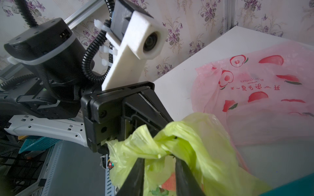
* **foreground pick, pixel (110, 26) vs the pink plastic bag seen at (265, 108):** pixel (110, 26)
* **sensor-to-pixel (105, 38) distance (millimeters):** 119
* **pixel (55, 16) z distance from camera (millimeters):** 399
* **sensor-to-pixel (96, 98) distance (millimeters):** 100
* **distance from camera to pixel (252, 17) (millimeters):** 515
* **spatial distance pixel (252, 17) to the pink plastic bag seen at (265, 108) (millimeters):** 445
* **further back: pixel (83, 59) or pixel (189, 51):** pixel (189, 51)
